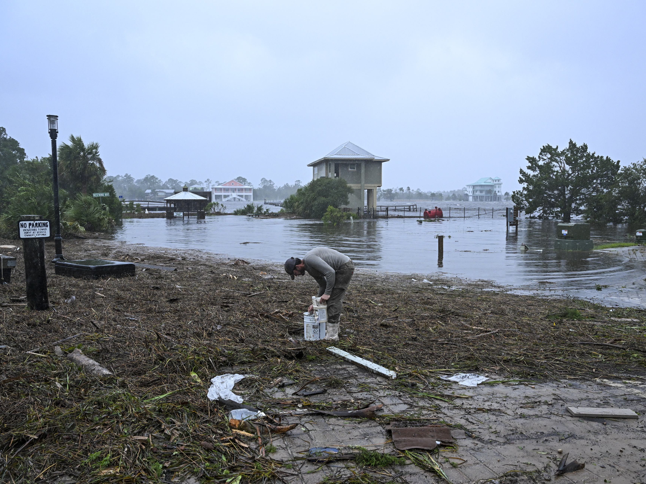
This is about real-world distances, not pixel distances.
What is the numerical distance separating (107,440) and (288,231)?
31650mm

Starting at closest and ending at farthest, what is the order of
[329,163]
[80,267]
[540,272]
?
[80,267] → [540,272] → [329,163]

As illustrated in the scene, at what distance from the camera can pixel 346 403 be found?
4125 millimetres

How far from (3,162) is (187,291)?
54.3 m

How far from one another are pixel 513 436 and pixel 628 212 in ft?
162

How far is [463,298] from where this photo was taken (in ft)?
32.4

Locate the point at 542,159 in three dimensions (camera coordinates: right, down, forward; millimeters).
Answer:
(25677, -9673, 56632)

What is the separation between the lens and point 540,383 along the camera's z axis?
472 centimetres

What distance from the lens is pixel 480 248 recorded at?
79.2 feet

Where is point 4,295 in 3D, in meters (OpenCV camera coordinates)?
(-5.19, 0.87, 8.10)

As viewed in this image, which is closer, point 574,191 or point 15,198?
point 15,198

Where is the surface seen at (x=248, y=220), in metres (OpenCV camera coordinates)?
(-8.10, -2.39, 53.72)

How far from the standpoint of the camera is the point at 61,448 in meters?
3.28

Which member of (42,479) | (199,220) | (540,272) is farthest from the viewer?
(199,220)

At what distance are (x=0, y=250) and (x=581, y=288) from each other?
1711 cm

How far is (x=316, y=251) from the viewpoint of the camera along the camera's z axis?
6140 mm

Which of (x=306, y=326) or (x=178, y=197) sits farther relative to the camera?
(x=178, y=197)

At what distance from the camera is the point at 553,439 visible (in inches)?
138

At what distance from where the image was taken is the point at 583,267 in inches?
642

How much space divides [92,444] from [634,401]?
440 cm

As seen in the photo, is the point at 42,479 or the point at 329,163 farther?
the point at 329,163

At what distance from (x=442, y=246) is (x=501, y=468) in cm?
1626

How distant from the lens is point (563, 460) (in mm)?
3155
